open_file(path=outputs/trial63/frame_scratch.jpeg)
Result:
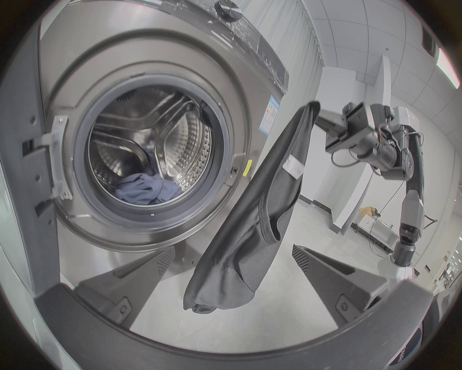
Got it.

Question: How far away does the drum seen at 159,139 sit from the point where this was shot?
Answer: 16.2 inches

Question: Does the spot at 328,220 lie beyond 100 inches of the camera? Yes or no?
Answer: no

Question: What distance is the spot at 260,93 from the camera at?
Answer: 10.6 inches

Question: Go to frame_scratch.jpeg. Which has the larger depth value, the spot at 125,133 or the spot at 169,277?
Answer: the spot at 169,277

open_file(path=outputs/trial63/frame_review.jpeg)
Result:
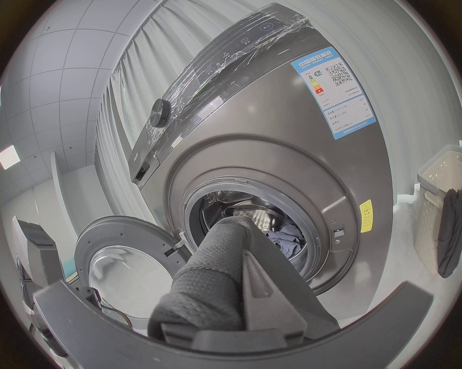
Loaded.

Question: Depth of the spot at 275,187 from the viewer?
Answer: 7.1 inches

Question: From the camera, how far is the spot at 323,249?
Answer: 6.7 inches

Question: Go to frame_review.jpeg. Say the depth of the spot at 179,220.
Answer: 12.8 inches

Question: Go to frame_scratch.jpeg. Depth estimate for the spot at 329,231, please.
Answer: 51.2 inches

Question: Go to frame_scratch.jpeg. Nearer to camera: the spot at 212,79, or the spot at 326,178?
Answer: the spot at 212,79

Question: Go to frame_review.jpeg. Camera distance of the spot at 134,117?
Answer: 42.1 inches

